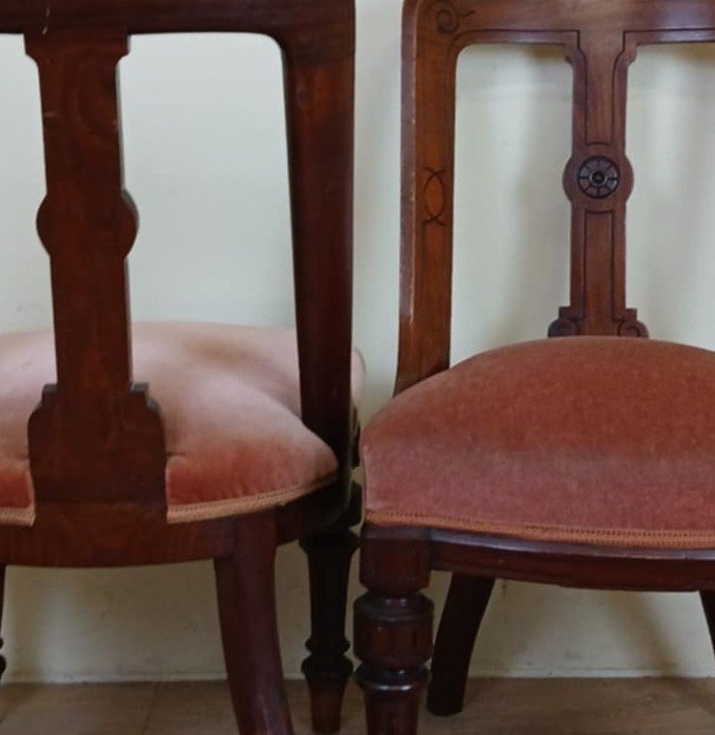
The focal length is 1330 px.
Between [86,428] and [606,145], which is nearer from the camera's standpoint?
[86,428]

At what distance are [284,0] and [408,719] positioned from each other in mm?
621

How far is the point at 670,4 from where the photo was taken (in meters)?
1.46

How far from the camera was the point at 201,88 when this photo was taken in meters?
1.61

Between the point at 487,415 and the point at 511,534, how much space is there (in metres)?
0.10

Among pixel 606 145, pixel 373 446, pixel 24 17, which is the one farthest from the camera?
pixel 606 145

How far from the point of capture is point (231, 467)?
107cm

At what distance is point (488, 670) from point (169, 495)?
0.82 meters

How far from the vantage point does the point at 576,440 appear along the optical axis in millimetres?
1101

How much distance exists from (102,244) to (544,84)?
782mm

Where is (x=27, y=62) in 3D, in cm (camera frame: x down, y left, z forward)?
(-36, 39, 161)

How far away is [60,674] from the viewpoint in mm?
1740

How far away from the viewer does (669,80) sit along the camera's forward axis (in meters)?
1.61

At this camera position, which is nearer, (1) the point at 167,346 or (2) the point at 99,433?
(2) the point at 99,433

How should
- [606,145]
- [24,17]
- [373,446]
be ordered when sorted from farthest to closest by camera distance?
[606,145] > [373,446] > [24,17]

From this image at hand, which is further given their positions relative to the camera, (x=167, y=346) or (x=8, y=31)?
(x=167, y=346)

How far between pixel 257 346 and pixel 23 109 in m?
0.48

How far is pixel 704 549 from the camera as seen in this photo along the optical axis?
110cm

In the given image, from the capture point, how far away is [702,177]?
1638 millimetres

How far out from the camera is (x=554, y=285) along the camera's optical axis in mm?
1670

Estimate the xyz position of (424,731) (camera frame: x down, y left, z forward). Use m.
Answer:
(0.44, -0.08, 1.58)

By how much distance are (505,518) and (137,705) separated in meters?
0.74

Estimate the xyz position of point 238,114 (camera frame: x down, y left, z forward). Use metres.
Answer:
(-0.30, 0.14, 1.62)
